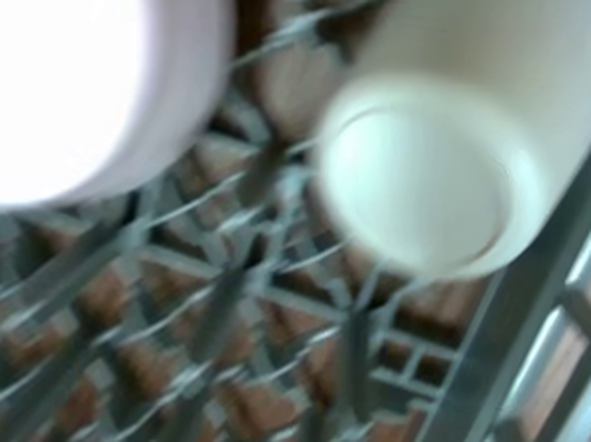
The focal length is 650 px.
From where the picture was taken, the spot at (273, 105) is about 25.3 centimeters away.
The camera is separated from the spot at (361, 9) by 24.0 centimeters.
The real-world distance between the spot at (487, 351) and the spot at (419, 237) is approximately 10.9 centimeters.
The actual distance between the spot at (361, 9) and the spot at (247, 365) is close to 15.3 centimeters.
